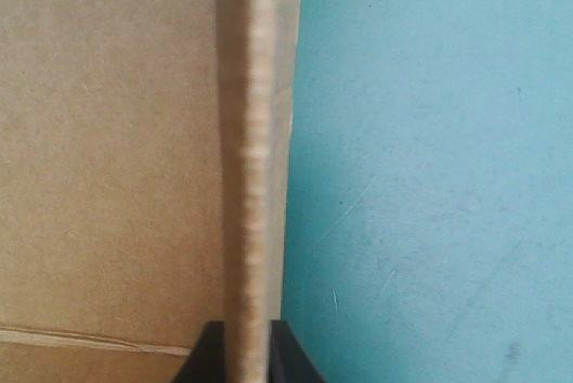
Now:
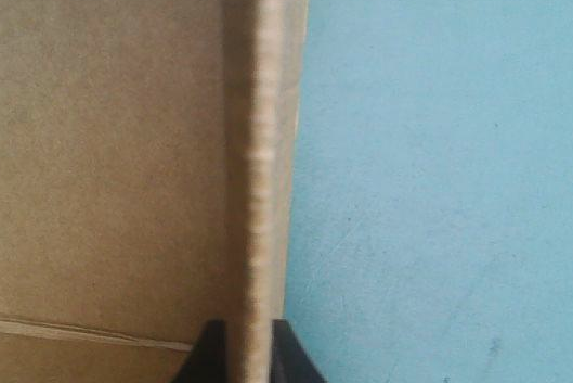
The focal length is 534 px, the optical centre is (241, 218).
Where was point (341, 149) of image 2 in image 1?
[334, 124]
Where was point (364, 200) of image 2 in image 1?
[359, 181]
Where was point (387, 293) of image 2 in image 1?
[383, 288]
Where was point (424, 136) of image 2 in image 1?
[430, 106]
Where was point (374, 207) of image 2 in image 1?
[370, 190]
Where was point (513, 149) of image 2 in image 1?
[540, 118]
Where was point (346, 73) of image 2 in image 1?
[340, 38]
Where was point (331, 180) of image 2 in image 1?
[322, 160]
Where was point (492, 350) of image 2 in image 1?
[509, 357]
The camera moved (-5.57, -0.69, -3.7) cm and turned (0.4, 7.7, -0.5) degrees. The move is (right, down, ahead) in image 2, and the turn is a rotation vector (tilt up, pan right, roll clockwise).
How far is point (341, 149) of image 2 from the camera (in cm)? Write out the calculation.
In image 1: (334, 124)
Lens distortion: small
With the camera's turn undone = (334, 124) rotated by (-0.4, -7.7, 0.5) degrees = (262, 130)
Parallax in x = 262 - 341 = -79 px
Pixels from centre = 262 - 241 = 21 px
Depth = (focal length * move right - pixels from centre * move ahead) / parallax = (534 * (-5.57) - 21 * (-3.7)) / (-79) = (-2974.38 - (-77.7)) / (-79) = -2896.68 / (-79) = 36.7 cm
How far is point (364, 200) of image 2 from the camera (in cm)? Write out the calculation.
In image 1: (359, 181)
Lens distortion: small
With the camera's turn undone = (359, 181) rotated by (-0.4, -7.7, 0.5) degrees = (286, 186)
Parallax in x = 286 - 364 = -78 px
Pixels from centre = 286 - 241 = 45 px
Depth = (focal length * move right - pixels from centre * move ahead) / parallax = (534 * (-5.57) - 45 * (-3.7)) / (-78) = (-2974.38 - (-166.5)) / (-78) = -2807.88 / (-78) = 36.0 cm
